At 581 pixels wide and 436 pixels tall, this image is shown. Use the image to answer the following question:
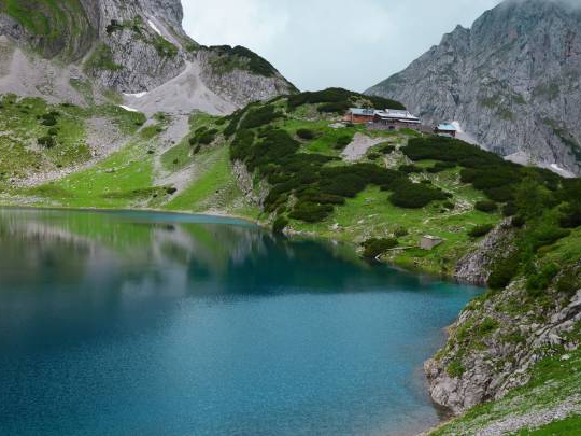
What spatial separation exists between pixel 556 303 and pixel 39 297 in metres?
44.8

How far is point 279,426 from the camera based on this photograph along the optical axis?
28.3 meters

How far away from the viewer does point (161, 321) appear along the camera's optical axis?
4649cm

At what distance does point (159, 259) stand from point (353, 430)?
173 ft

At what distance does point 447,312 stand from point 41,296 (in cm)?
3938

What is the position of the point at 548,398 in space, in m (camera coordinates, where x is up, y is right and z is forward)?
(-7.47, 10.64, 22.25)

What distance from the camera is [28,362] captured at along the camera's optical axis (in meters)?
35.4

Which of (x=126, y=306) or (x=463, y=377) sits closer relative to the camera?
(x=463, y=377)

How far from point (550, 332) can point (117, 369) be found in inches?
1033

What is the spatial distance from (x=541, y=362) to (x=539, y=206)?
3097cm

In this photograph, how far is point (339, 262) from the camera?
256 ft

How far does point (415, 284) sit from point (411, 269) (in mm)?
9625

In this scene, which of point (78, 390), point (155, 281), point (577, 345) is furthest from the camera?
point (155, 281)

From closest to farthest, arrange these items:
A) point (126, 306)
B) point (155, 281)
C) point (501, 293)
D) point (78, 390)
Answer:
1. point (78, 390)
2. point (501, 293)
3. point (126, 306)
4. point (155, 281)

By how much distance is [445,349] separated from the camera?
1432 inches

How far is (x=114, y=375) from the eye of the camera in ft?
112

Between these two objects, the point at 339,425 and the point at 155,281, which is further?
the point at 155,281

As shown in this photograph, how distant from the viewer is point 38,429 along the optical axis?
2698 centimetres

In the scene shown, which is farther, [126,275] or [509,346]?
[126,275]

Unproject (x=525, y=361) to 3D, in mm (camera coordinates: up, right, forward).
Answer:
(-7687, 12618, 28905)

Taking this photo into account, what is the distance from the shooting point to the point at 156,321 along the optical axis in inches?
1827

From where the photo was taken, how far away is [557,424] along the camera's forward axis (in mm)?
18979

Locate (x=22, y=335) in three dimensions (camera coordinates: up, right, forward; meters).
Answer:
(-8.90, -20.36, 40.59)
